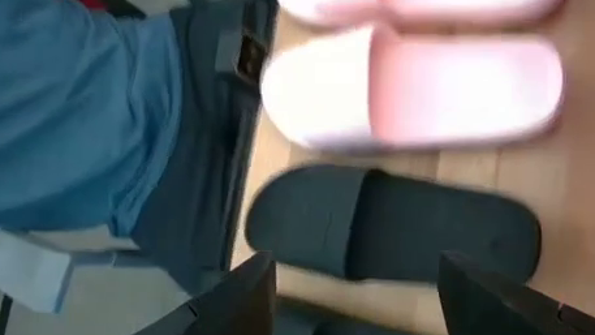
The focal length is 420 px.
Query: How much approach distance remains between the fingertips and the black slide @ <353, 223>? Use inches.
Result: About 7.4 inches, forward only.
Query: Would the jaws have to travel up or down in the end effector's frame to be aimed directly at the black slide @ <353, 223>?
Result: Move the gripper down.
